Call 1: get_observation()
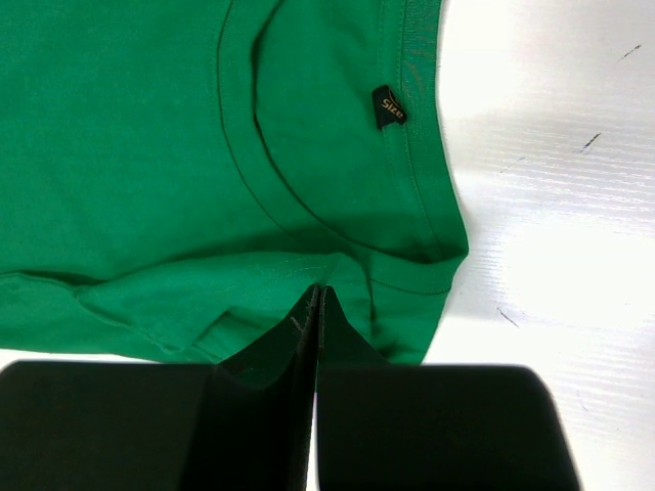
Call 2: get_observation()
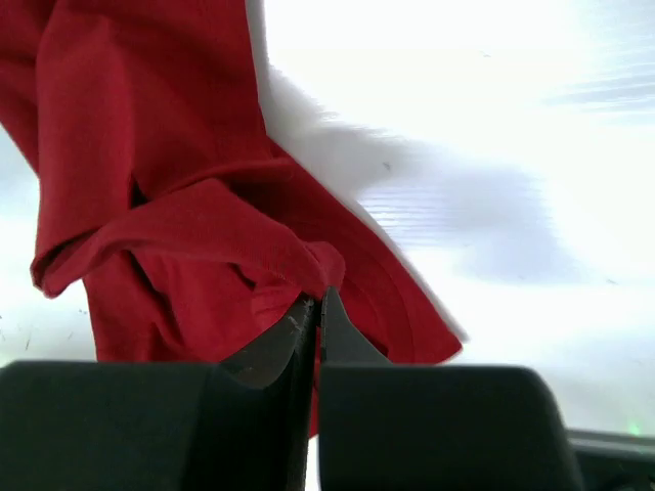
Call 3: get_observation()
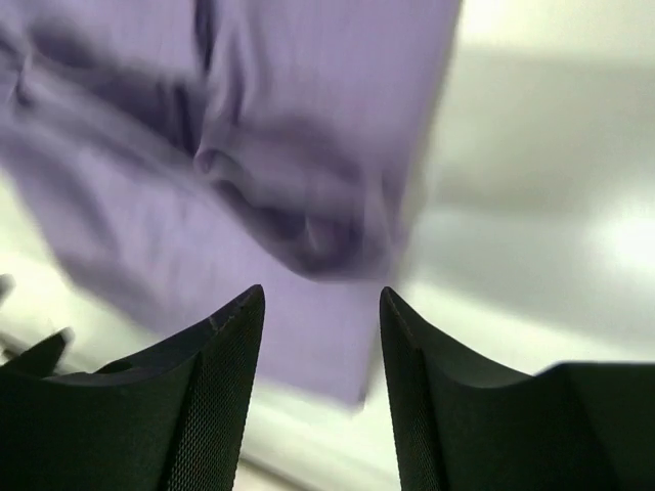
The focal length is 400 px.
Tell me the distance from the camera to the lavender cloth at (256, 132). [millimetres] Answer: 174
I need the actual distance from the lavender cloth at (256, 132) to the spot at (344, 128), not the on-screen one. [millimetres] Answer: 40
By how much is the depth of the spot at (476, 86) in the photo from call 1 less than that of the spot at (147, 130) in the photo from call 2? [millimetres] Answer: 29
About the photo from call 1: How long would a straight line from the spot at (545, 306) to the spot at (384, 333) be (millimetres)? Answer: 88
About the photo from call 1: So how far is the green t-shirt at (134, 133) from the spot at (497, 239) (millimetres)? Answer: 200
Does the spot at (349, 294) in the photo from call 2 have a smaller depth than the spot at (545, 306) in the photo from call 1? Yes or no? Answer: no
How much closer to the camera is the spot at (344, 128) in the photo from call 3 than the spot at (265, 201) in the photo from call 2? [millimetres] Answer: 80
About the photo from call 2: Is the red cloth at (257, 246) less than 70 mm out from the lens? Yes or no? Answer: no
